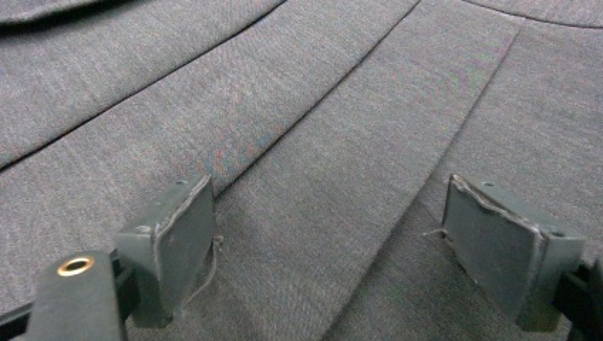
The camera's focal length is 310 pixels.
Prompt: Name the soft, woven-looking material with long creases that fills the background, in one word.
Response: Fabric

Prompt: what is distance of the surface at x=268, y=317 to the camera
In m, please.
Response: I'd estimate 0.087 metres.

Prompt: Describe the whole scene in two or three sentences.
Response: A dark grey piece of fabric with long folds or pleats fills the view. Two worn, dark gripper fingers reach in from the lower left and lower right, open with a gap between them. Some loose threads can be seen by the fingers.

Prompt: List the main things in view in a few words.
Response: Grey pleated fabric, two gripper fingers, loose threads

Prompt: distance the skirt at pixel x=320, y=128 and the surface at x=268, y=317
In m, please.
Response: Approximately 0.069 metres.

